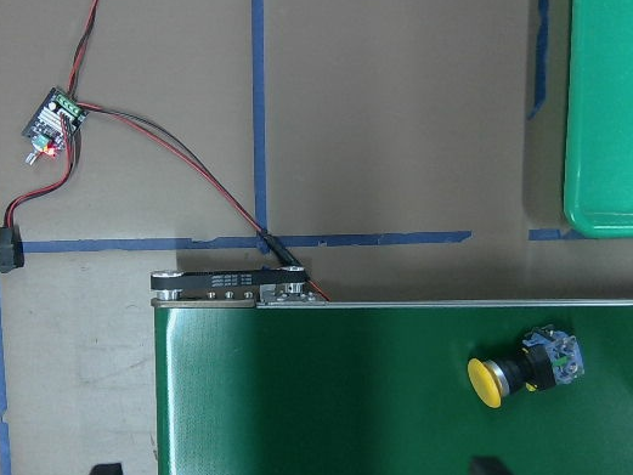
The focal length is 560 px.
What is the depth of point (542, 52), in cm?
48.4
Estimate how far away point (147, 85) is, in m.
0.484
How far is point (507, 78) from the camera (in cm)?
48.6
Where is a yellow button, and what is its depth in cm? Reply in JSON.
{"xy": [482, 378], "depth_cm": 42.9}
